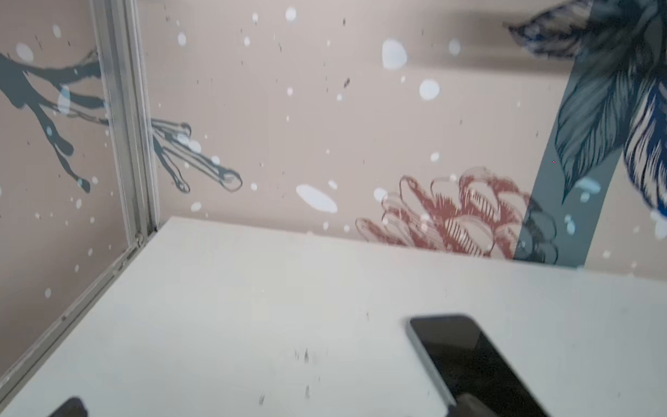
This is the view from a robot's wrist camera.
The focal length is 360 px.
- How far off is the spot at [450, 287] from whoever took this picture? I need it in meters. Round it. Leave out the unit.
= 0.48
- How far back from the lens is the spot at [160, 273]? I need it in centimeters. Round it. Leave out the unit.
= 42
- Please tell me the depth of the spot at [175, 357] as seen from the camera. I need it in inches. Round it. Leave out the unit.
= 13
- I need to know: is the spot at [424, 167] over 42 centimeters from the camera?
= Yes.
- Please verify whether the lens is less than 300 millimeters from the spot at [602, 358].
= No.
